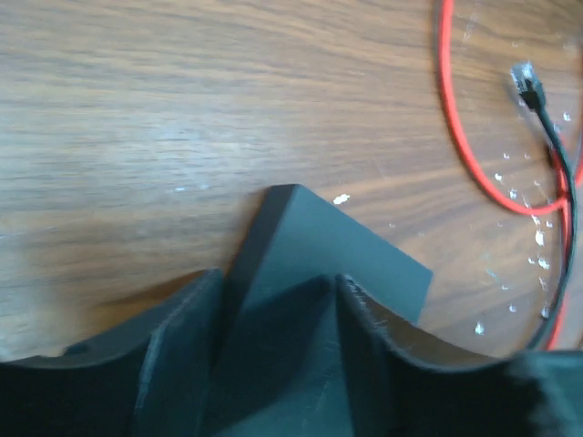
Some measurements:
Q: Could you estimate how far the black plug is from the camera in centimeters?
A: The camera's distance to the black plug comes out to 26.6 centimeters.
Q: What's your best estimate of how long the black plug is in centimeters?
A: The length of the black plug is about 4.1 centimeters.
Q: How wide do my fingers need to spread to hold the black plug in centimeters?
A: The black plug is approximately 1.7 centimeters in width.
